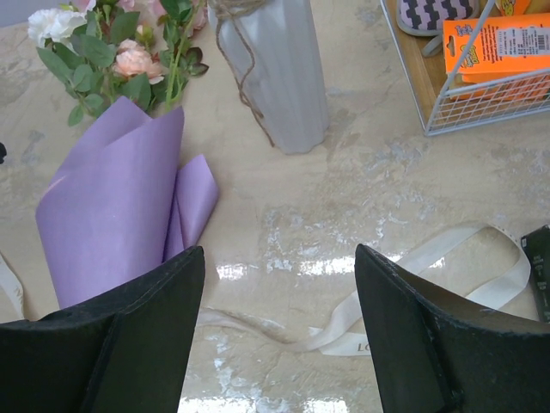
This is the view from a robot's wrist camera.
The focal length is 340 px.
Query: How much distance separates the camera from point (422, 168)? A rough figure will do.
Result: From the lens, point (422, 168) is about 38 cm away.
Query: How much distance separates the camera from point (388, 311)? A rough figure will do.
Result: From the lens, point (388, 311) is about 10 cm away.
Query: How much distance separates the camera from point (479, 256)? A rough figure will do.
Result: From the lens, point (479, 256) is about 35 cm away.
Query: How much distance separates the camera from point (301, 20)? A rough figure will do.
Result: From the lens, point (301, 20) is about 25 cm away.
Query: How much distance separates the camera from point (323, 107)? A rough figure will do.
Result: From the lens, point (323, 107) is about 37 cm away.
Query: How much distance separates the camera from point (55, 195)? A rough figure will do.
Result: From the lens, point (55, 195) is about 36 cm away.
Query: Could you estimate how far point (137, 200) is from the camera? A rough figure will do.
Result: Relative to the camera, point (137, 200) sits at a depth of 35 cm.
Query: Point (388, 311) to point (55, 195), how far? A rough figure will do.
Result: Taking depth into account, point (388, 311) and point (55, 195) are 38 cm apart.
